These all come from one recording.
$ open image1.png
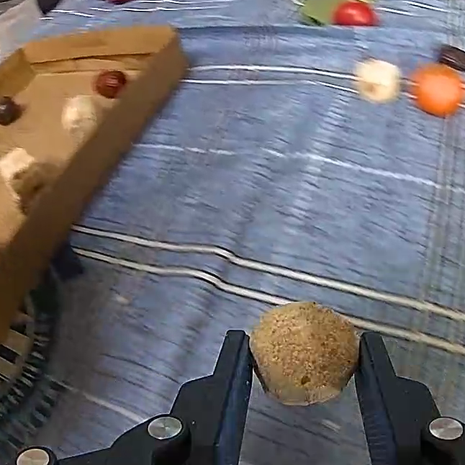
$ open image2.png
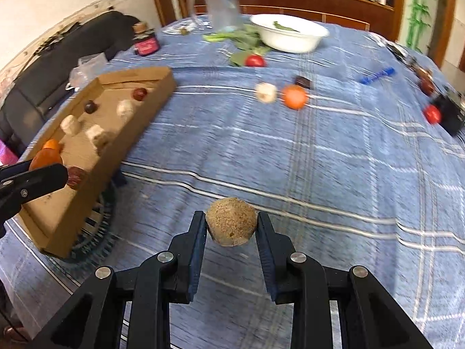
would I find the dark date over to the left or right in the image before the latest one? right
